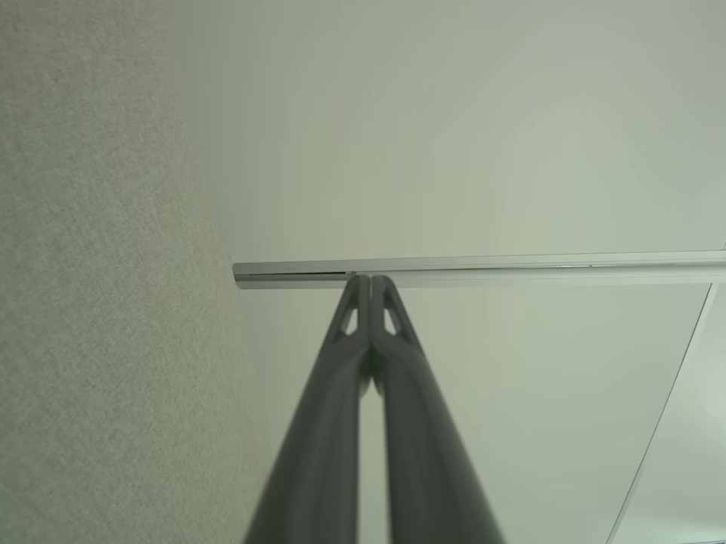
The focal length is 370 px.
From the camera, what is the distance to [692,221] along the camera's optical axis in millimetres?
695

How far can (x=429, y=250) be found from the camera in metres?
0.73

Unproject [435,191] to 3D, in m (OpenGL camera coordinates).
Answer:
(0.135, 0.150, -0.678)

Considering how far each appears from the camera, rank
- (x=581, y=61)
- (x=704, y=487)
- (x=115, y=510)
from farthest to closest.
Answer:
1. (x=704, y=487)
2. (x=581, y=61)
3. (x=115, y=510)

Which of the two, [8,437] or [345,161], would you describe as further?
[345,161]

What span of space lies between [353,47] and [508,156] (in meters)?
0.32

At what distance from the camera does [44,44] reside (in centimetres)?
17.5

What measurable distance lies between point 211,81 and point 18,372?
57.5 cm

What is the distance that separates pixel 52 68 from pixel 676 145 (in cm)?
86.5

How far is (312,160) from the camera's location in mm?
656

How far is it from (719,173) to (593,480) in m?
0.87

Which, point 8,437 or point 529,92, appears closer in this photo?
point 8,437

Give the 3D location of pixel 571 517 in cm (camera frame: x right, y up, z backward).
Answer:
(63.9, -75.6, -110.4)

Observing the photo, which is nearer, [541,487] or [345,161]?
[345,161]

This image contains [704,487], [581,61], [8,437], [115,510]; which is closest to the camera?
[8,437]

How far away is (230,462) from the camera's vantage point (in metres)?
0.37

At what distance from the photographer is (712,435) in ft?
3.09

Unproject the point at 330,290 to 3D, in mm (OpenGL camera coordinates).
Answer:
(-68, -38, -779)

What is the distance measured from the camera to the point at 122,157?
0.23 meters

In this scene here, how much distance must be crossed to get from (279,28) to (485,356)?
75.9cm

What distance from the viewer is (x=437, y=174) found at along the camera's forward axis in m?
0.67

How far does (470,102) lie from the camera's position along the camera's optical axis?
1.992 ft

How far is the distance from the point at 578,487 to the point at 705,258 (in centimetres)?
73.6
